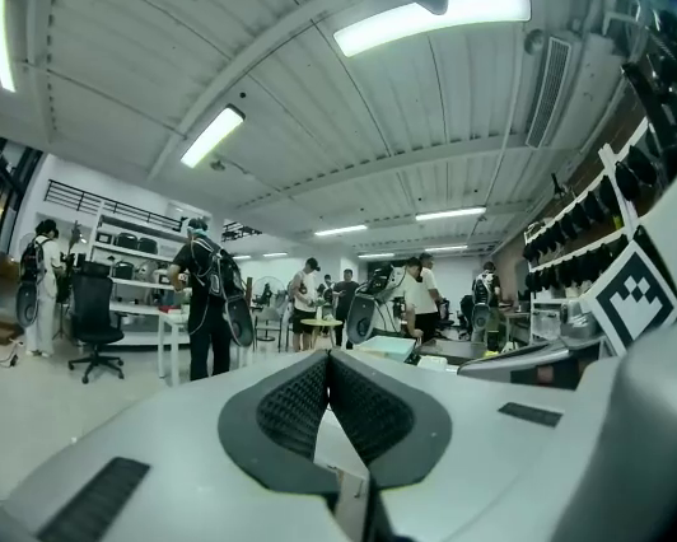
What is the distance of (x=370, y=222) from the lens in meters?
4.776

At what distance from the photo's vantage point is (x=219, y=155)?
2.094m

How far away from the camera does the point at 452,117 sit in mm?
1608

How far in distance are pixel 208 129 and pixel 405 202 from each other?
361.9 centimetres

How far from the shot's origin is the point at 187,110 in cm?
137.6

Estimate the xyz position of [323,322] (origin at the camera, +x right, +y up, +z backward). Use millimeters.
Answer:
(-209, -756, -2768)

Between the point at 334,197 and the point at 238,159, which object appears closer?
the point at 238,159

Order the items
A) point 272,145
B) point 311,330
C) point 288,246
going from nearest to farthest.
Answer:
point 272,145 → point 311,330 → point 288,246

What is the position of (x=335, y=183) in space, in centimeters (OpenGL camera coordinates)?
(-4.0, 135.2, -279.1)

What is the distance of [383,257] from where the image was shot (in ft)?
18.045

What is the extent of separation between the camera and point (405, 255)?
5319 millimetres

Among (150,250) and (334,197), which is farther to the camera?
(334,197)

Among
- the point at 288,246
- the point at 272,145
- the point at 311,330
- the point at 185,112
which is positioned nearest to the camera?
the point at 185,112

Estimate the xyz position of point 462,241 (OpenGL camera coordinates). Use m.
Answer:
(3.405, 0.765, -4.748)

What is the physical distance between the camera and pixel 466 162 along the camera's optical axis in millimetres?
2318

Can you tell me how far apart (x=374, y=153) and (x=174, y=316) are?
10.412 ft

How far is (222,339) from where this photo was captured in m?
1.648

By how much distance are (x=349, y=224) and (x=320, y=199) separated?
1486 mm

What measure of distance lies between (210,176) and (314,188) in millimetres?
1932

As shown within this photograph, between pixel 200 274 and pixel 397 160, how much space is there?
8.767 ft

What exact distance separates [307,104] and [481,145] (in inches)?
84.63

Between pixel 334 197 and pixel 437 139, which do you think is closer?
pixel 437 139

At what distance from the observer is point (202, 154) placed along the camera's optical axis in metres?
1.746
